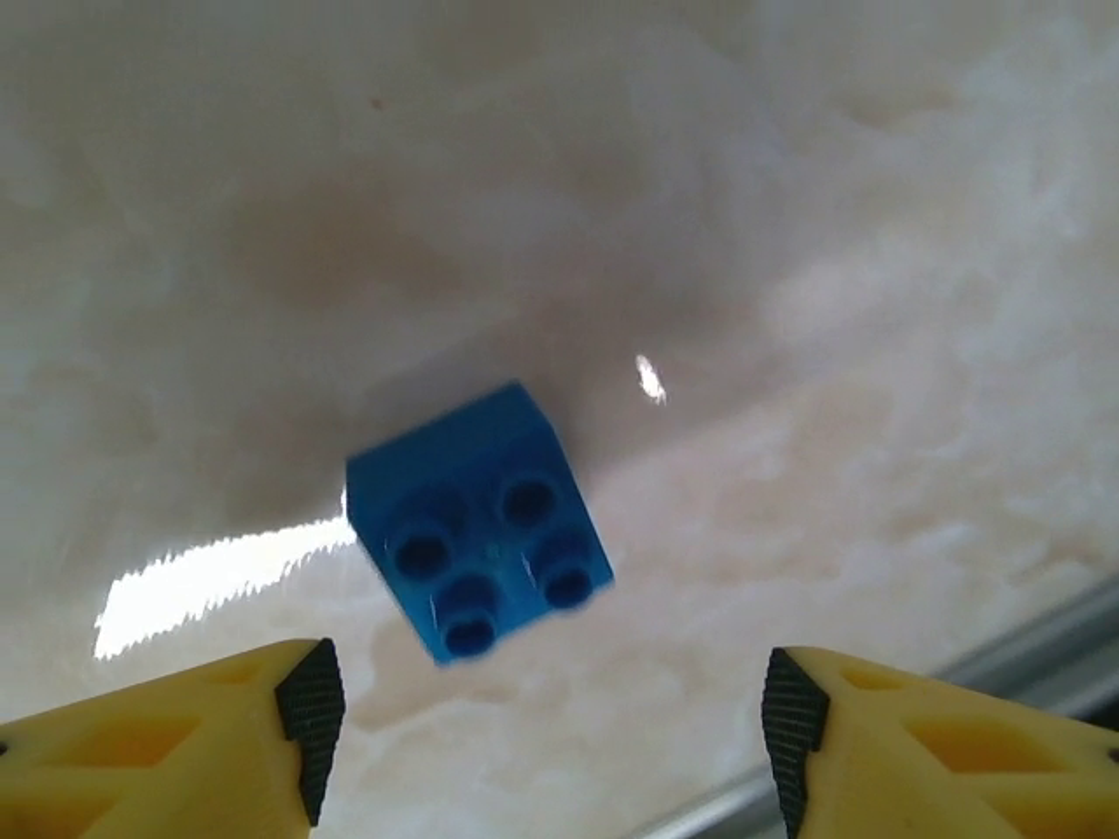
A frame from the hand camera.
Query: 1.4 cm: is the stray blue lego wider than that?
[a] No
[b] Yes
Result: [b]
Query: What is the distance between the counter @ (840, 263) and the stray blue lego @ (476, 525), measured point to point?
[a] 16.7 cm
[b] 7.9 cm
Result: [b]
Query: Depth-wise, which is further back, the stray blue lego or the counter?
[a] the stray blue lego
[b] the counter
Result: [b]
